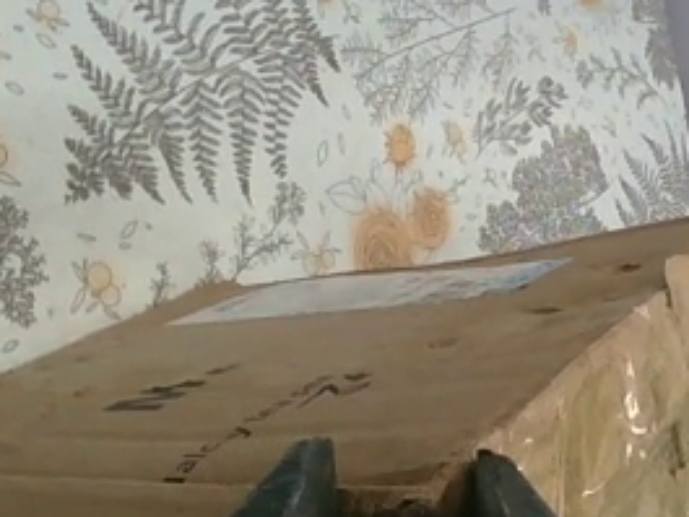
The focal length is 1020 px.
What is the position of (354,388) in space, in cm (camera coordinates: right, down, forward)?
(0.2, 2.5, 19.4)

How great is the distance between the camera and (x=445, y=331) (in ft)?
0.728

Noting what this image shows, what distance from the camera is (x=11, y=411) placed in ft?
0.854

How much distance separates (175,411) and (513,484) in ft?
0.365

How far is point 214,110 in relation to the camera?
1.332ft

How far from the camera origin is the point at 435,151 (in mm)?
510

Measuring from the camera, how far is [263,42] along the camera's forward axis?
43.0cm

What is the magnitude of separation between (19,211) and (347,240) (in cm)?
15.7

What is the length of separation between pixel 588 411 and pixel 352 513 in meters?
0.054

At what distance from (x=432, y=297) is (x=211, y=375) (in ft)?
0.202

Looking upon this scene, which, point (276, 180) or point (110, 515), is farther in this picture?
point (276, 180)

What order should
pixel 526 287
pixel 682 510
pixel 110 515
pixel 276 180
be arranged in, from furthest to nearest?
pixel 276 180 → pixel 526 287 → pixel 682 510 → pixel 110 515

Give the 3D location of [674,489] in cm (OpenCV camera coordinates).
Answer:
(6.6, 4.6, 19.6)

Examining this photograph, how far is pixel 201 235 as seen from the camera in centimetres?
39.4

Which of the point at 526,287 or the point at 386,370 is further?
the point at 526,287

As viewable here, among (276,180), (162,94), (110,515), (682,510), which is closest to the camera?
(110,515)

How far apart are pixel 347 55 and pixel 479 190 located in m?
0.111

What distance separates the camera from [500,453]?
14.9cm

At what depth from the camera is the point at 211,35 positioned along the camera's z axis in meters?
0.409

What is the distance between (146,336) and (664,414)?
17.8cm

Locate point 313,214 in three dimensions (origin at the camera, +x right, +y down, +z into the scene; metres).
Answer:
(-0.013, -0.018, 0.440)

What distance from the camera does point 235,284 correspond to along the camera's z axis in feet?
1.291

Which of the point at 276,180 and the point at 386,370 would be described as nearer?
the point at 386,370
